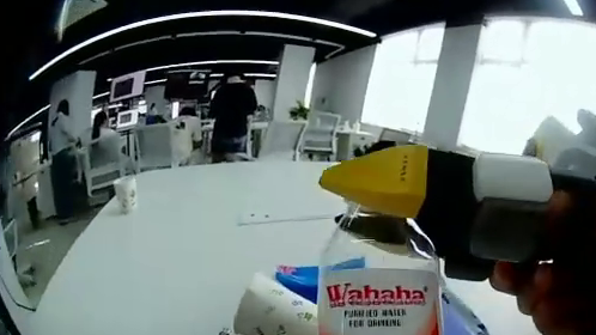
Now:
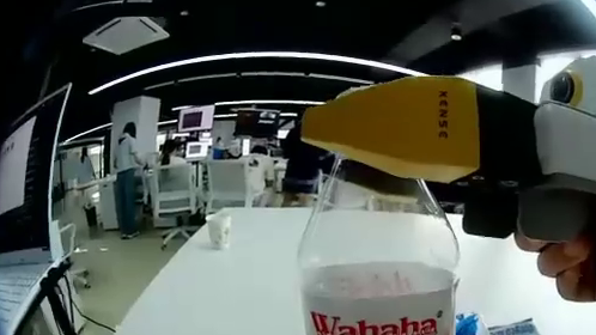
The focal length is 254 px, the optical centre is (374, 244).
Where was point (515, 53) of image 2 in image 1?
[460, 12]
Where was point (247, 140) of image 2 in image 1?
[176, 103]
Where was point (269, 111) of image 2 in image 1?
[200, 71]
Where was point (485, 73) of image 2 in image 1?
[427, 32]
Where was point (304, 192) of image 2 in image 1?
[231, 151]
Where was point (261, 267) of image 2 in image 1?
[159, 225]
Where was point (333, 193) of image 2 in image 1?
moved
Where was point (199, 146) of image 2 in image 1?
[129, 114]
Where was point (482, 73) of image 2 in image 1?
[425, 32]
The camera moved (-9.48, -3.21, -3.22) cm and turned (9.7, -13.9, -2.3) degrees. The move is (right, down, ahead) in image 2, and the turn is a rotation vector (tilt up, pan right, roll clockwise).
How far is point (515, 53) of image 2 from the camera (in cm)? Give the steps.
Match in image 1: (460, 12)
Lens distortion: too large to triangulate
Estimated depth ≈ 219.2 cm
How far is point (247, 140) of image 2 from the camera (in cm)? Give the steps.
Match in image 1: (176, 103)
Lens distortion: too large to triangulate
Estimated depth ≈ 275.7 cm
